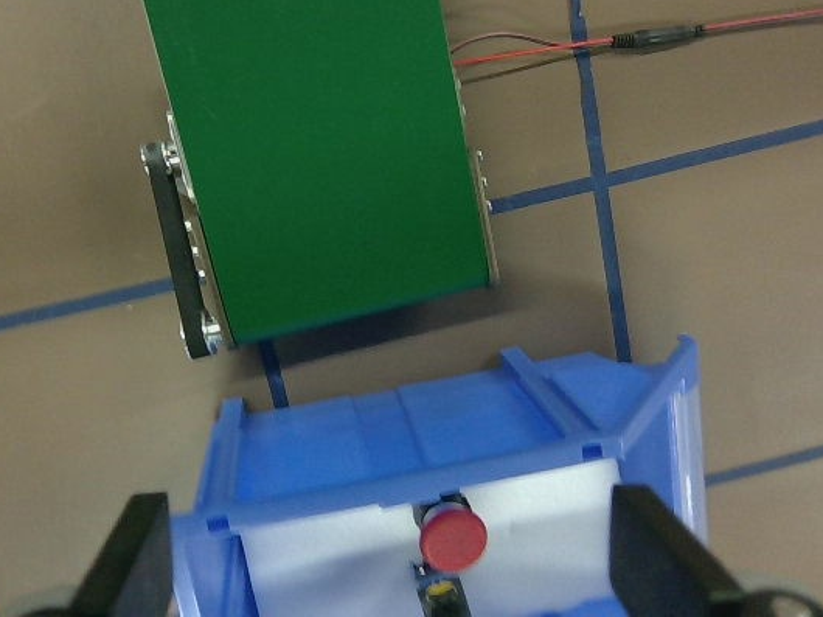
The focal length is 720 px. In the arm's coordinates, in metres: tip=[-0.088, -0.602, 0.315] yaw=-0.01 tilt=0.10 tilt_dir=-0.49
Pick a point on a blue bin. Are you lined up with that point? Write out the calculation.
Blue bin: at (385, 453)
Spot straight below the gripper: (315, 280)
Error right in the picture: about 0.035 m
Error up in the picture: about -0.096 m
Picture right, in the arm's axes = (cos(yaw), sin(yaw)) = (cos(-0.01), sin(-0.01)) = (1.000, -0.010)
Picture up, in the arm's axes = (-sin(yaw), cos(yaw)) = (0.010, 1.000)
Move = error right * picture right + error up * picture up = 0.035 * (1.000, -0.010) + (-0.096) * (0.010, 1.000) = (0.034, -0.096) m
Goal = tip + move = (-0.088, -0.602) + (0.034, -0.096) = (-0.054, -0.698) m
Distance to move = sqrt(0.034^2 + (-0.096)^2) = 0.102 m
Lined up (within 0.02 m)? 0.102 >= 0.02, so no
